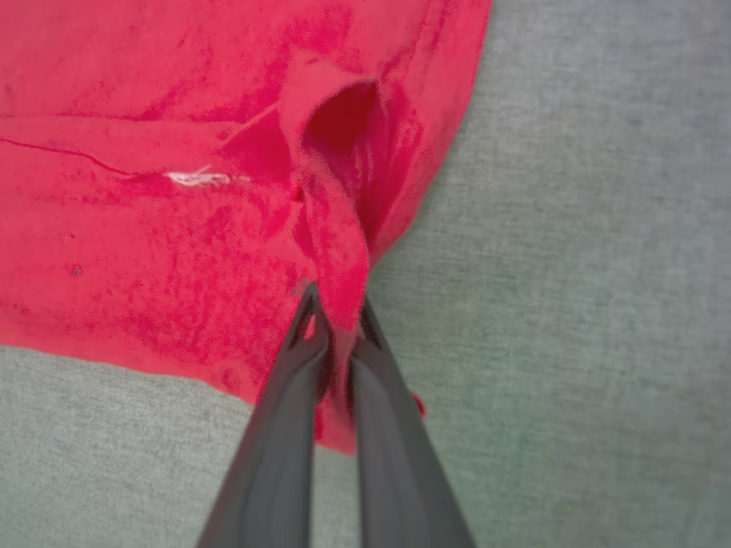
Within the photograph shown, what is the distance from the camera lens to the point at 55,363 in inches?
4.78

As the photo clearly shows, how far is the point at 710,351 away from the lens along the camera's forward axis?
0.10m

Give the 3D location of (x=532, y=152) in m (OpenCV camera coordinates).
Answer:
(0.045, -0.033, 0.105)

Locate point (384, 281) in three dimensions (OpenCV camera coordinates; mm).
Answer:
(5, 2, 108)

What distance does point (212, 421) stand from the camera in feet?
0.39

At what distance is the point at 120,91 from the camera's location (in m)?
0.11

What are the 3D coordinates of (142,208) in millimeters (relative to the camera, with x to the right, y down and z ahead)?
(-71, -21, 111)

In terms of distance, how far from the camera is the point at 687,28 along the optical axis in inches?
4.03

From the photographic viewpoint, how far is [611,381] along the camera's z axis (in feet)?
0.35

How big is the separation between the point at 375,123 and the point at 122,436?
0.441ft

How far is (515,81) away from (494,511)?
0.12 metres

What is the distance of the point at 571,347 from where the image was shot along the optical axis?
10.6 centimetres

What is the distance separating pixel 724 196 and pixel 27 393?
0.23 m

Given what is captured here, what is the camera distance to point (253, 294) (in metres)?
0.11

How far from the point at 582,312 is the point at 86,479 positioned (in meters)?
0.18

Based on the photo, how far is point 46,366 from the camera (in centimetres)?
12.2

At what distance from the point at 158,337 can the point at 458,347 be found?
0.10 m

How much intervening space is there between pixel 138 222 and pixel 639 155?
146 millimetres
